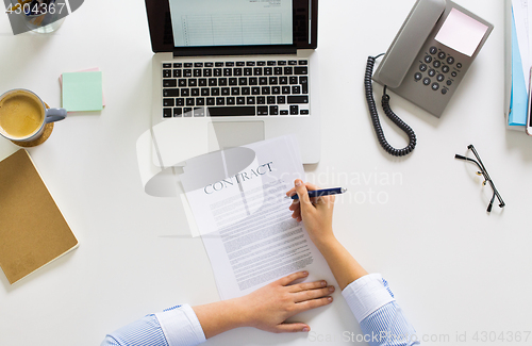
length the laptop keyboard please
27.4 cm
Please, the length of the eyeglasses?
13.0 cm
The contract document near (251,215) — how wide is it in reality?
17.7 cm
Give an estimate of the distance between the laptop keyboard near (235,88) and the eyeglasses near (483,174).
49.5 cm
